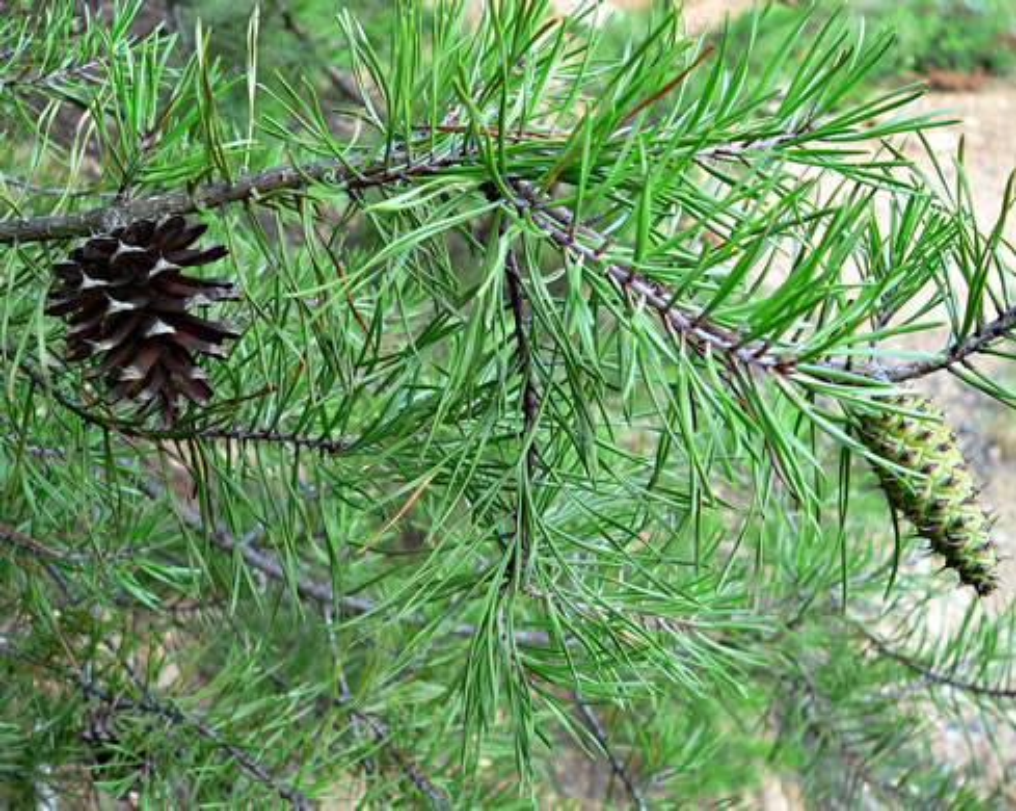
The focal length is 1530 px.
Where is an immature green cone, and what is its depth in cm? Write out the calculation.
Position in the image: (933, 487)
Opposite edges: (884, 398), (992, 591)
Span in the image = sqrt((992 - 884)^2 + (591 - 398)^2) = 221 px
Actual span: about 5.7 cm
Depth = focal length * actual span / span in the image = 1530 * 5.7 / 221 = 39.5 cm
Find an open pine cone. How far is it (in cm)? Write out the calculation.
Position in the image: (144, 312)
Opposite edges: (121, 229), (173, 421)
Span in the image = sqrt((173 - 121)^2 + (421 - 229)^2) = 199 px
Actual span: about 5.4 cm
Depth = focal length * actual span / span in the image = 1530 * 5.4 / 199 = 41.5 cm
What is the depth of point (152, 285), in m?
0.412
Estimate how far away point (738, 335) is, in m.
0.374
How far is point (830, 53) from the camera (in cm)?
40.6
